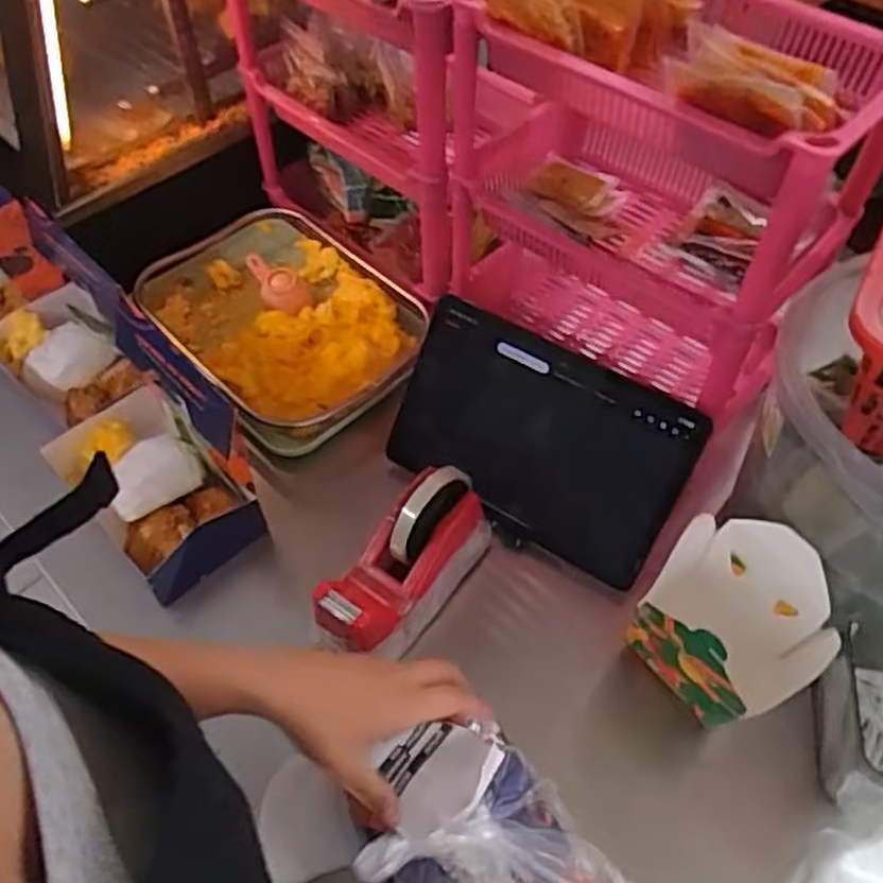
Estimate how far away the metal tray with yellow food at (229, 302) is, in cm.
83.7
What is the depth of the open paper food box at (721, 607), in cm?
59.1
